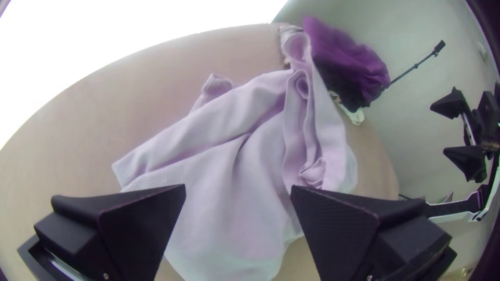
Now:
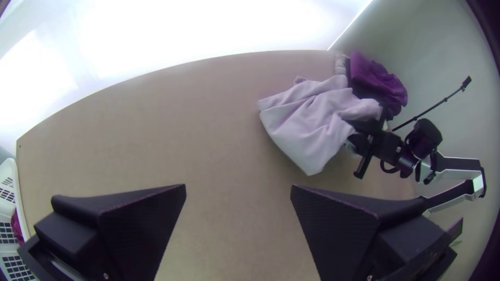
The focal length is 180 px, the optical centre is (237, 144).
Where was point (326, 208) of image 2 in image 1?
on the gripper
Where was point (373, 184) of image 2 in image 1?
hidden
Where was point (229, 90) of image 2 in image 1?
[88, 146]
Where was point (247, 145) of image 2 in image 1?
hidden
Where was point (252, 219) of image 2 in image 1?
out of view
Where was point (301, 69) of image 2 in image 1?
[224, 59]
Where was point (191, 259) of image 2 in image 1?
out of view
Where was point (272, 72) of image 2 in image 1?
[168, 78]
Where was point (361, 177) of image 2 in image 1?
hidden
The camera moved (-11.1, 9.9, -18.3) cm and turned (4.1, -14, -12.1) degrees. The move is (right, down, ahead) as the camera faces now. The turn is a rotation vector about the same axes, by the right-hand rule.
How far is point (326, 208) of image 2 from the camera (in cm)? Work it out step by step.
Match in image 1: it moves with the camera, so can't triangulate
Depth by eye ≈ 6.2 cm
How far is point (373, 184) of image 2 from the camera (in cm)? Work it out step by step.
Match in image 1: hidden, so can't triangulate
Depth by eye ≈ 41.3 cm
